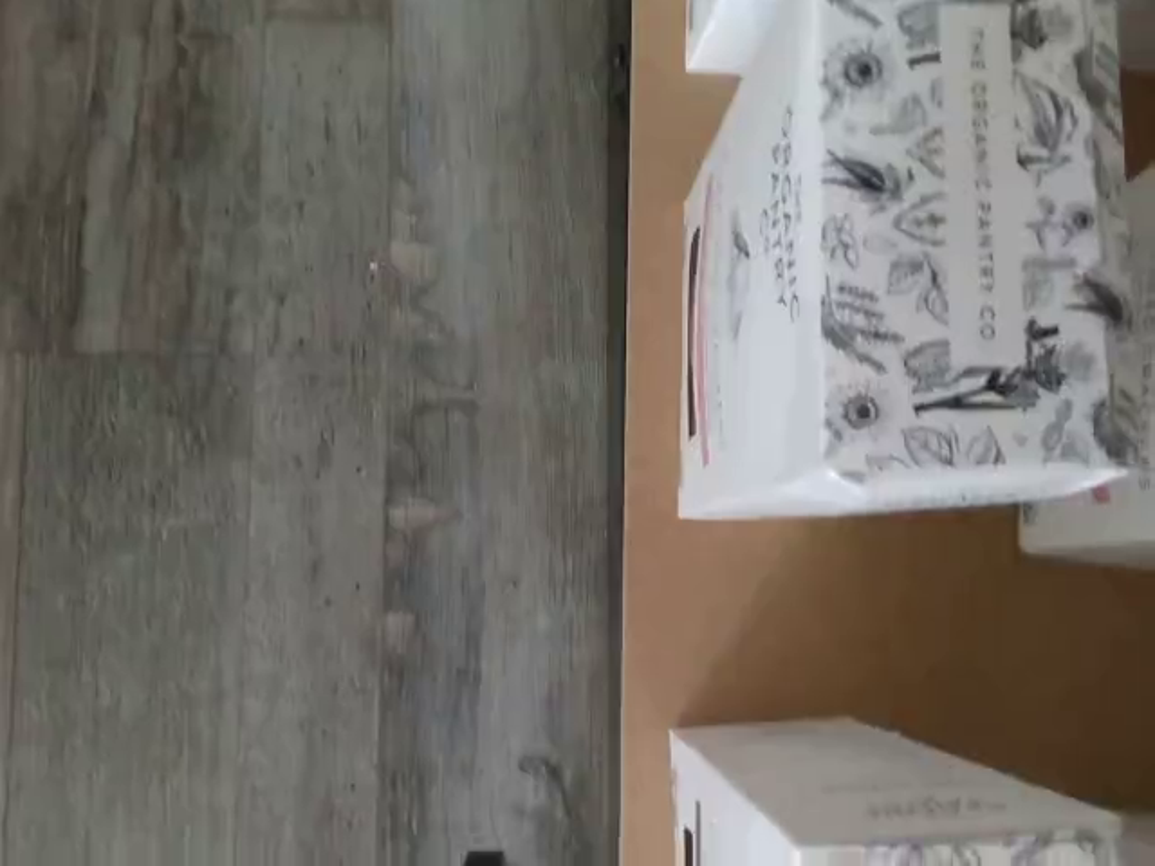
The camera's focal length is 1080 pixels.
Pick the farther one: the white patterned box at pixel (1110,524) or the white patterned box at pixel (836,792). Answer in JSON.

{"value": "white patterned box at pixel (1110,524)"}

